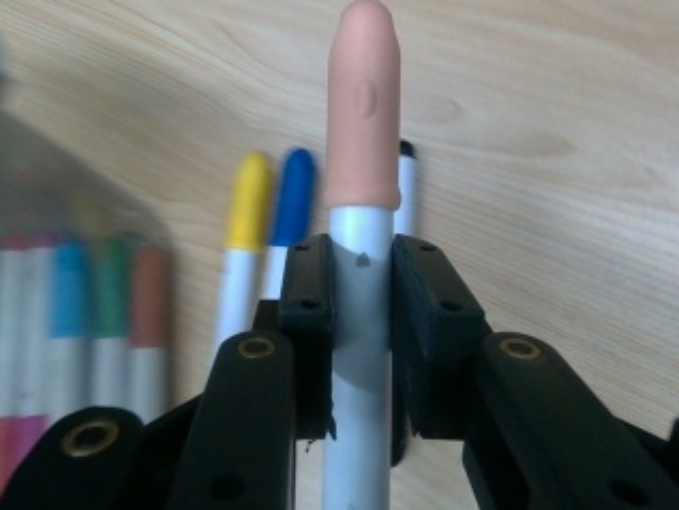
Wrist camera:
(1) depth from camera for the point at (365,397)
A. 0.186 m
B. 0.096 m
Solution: B
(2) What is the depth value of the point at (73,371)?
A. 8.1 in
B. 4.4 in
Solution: A
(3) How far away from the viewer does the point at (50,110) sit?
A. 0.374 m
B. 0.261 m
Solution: B
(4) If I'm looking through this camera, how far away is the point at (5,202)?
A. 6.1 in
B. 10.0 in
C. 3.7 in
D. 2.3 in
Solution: B
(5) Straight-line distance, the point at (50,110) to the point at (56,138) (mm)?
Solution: 19 mm
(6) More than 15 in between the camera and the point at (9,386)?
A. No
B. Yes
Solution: A
